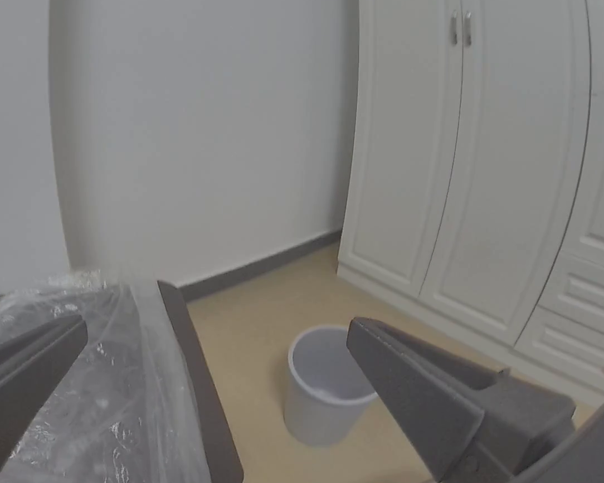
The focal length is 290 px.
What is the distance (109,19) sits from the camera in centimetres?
48.3

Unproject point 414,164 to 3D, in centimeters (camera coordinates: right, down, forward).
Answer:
(41.1, -25.7, 101.7)

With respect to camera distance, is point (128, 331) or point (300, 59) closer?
point (128, 331)

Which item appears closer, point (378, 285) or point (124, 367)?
point (124, 367)

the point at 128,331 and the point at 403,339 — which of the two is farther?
the point at 128,331

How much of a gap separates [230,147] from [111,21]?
56.3 cm

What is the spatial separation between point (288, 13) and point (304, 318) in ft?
3.84

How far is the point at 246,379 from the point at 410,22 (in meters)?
1.26

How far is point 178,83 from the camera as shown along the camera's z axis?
71.0cm

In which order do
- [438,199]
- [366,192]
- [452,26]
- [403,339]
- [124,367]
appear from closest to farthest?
[403,339] → [124,367] → [452,26] → [438,199] → [366,192]

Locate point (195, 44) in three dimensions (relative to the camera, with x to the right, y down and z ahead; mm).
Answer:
(-294, -591, 696)

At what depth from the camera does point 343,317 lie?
1.17 metres

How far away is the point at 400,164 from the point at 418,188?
0.347 ft

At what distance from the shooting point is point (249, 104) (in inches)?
36.53

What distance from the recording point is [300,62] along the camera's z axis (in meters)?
1.03

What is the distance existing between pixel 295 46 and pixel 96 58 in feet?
2.50

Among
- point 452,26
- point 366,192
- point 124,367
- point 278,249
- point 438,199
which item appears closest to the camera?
point 124,367

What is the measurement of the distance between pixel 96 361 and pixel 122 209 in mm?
599

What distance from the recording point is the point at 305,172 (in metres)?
1.28

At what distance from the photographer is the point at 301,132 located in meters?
1.17

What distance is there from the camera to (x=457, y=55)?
30.90 inches

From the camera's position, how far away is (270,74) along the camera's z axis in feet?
3.10

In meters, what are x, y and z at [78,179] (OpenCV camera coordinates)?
(-0.594, -0.149, 0.609)
